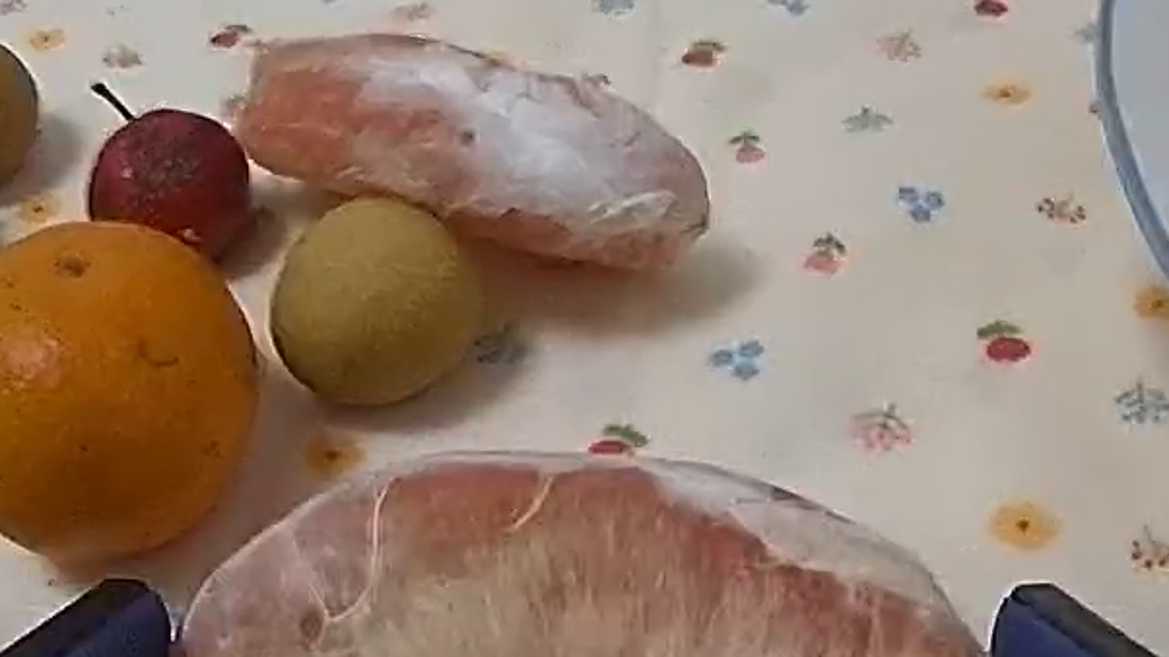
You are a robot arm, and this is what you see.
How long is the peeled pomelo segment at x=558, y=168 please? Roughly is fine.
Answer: Physically, the peeled pomelo segment at x=558, y=168 is about 7 centimetres in length.
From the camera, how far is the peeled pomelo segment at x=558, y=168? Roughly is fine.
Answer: The camera depth at the peeled pomelo segment at x=558, y=168 is 18 centimetres.
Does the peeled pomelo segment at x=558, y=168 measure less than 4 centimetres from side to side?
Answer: Yes.
